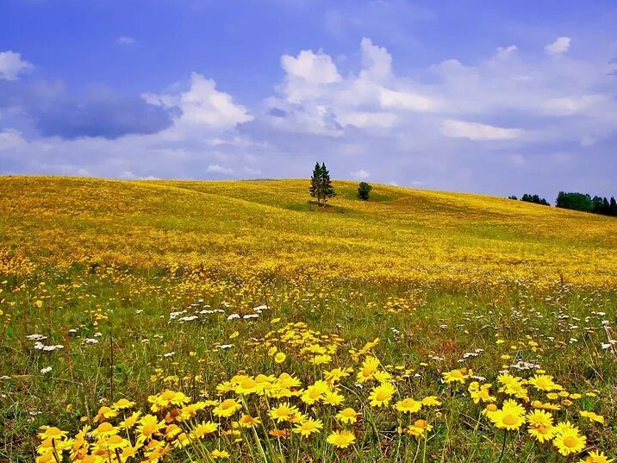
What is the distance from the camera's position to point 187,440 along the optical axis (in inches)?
97.1

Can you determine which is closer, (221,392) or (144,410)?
(221,392)

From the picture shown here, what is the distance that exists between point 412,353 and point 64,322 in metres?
7.24

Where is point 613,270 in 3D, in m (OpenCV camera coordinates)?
(14.93, 1.91, 22.28)

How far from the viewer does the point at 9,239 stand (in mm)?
21955

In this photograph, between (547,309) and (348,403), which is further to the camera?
(547,309)

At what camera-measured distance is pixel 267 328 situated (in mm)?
8404

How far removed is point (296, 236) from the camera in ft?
94.3

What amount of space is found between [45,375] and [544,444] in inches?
235

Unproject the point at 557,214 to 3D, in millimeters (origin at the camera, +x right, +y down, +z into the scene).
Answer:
(35754, -2417, 66055)

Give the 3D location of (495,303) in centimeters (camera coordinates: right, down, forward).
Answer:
(471, 183, 1152)

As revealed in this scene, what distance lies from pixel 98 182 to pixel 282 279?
3558 cm

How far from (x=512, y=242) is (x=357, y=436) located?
34682 mm

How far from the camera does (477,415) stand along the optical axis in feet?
15.3

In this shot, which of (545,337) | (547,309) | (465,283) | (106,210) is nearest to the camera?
(545,337)

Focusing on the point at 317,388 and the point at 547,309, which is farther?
the point at 547,309

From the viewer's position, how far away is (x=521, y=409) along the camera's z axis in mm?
2438

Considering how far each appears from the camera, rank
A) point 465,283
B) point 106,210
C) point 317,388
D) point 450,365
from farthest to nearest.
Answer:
point 106,210
point 465,283
point 450,365
point 317,388

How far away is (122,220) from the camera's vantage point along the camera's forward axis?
98.5 ft

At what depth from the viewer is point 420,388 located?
4949 millimetres

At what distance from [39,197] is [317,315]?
107 ft

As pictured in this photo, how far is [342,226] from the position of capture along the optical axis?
125 ft

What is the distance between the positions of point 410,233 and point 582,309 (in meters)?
27.3
